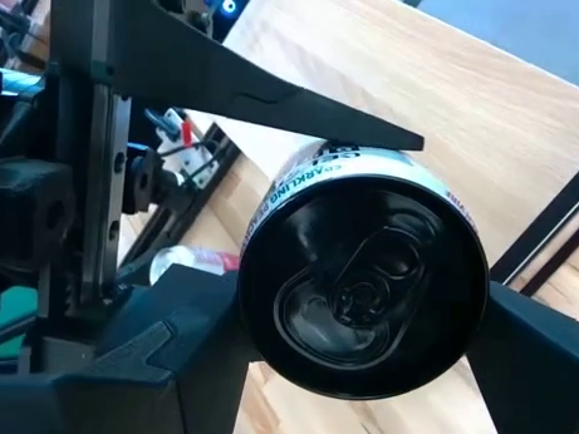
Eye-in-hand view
(1) Could you tell me the width of the canned beverage at [363, 287]?
a: 3.4 centimeters
b: 5.6 centimeters
Solution: b
